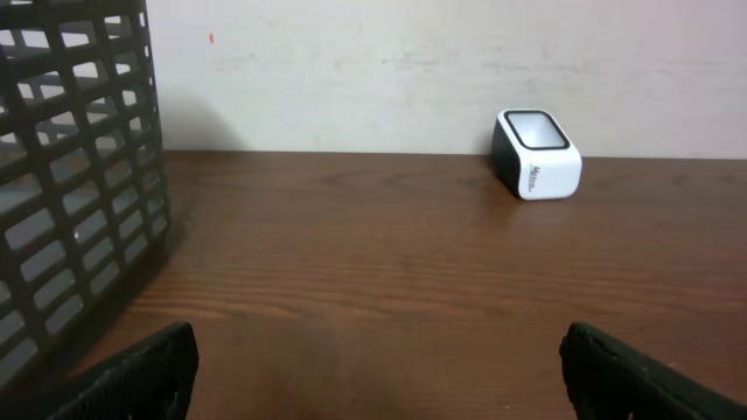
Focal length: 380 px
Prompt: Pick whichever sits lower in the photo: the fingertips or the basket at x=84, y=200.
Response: The fingertips are lower in the photo.

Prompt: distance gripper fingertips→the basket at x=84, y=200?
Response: From the end effector fingertips to the basket it is 26.5 cm.

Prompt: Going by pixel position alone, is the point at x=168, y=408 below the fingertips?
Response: Yes.

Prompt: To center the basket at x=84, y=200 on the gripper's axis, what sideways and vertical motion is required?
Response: The sideways and vertical offset from the gripper's axis to the basket at x=84, y=200 is 20.3 cm left and 3.6 cm down.

